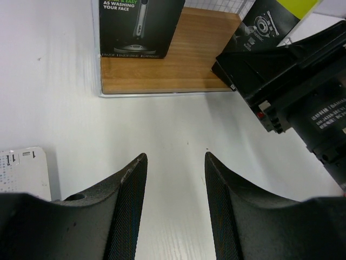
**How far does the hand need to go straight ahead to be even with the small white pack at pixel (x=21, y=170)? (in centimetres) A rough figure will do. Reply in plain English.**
The small white pack at pixel (x=21, y=170) is 2 cm ahead.

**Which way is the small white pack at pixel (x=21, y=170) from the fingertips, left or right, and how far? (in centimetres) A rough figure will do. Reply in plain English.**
Roughly 15 cm to the left.

